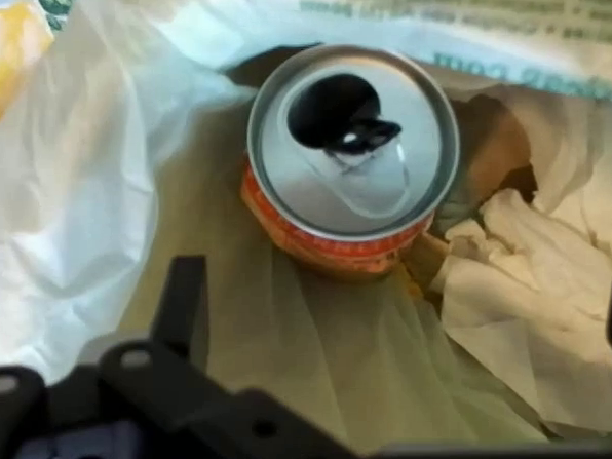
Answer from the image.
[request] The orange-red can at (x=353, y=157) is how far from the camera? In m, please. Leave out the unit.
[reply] 0.178
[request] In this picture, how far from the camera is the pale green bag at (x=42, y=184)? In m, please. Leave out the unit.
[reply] 0.142
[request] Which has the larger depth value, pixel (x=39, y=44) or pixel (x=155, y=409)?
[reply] pixel (x=39, y=44)
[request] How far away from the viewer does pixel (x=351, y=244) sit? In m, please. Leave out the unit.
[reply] 0.189
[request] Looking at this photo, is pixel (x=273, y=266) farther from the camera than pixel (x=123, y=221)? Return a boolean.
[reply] True
